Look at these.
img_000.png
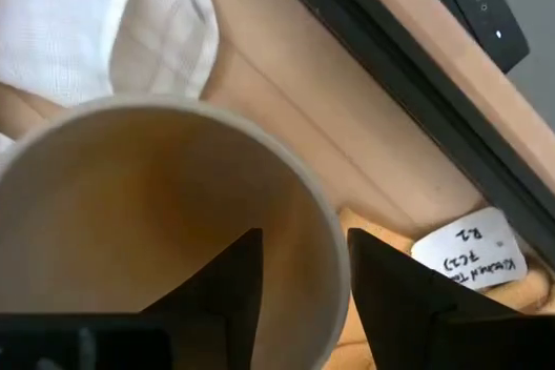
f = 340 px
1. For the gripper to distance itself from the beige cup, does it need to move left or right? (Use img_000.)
right
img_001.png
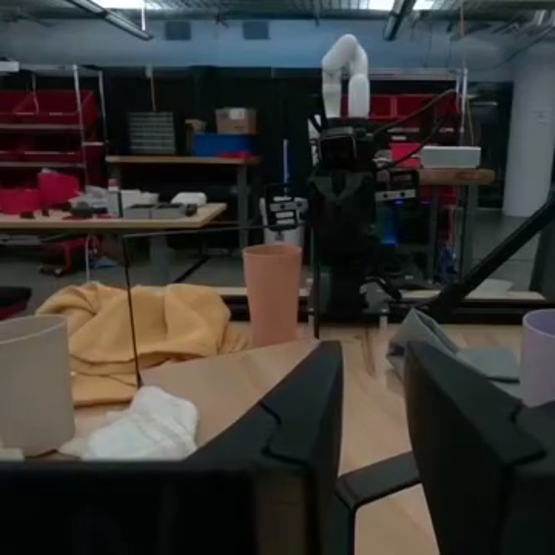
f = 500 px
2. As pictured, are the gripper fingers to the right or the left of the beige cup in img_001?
right
